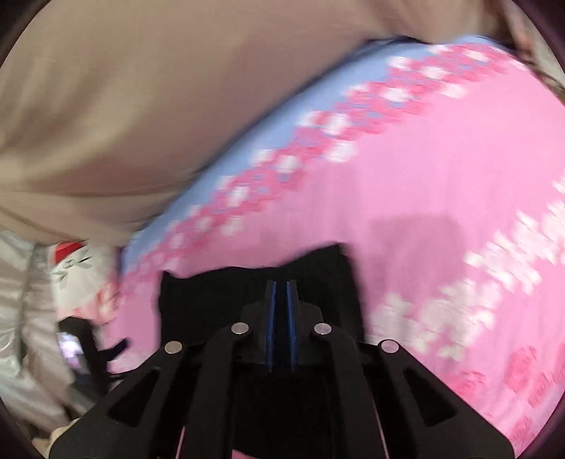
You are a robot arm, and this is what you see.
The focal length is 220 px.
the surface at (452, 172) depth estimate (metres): 0.154
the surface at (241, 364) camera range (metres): 0.066
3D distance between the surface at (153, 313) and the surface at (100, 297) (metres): 0.404
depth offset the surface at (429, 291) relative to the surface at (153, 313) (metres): -0.256
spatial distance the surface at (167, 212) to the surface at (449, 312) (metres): 0.548
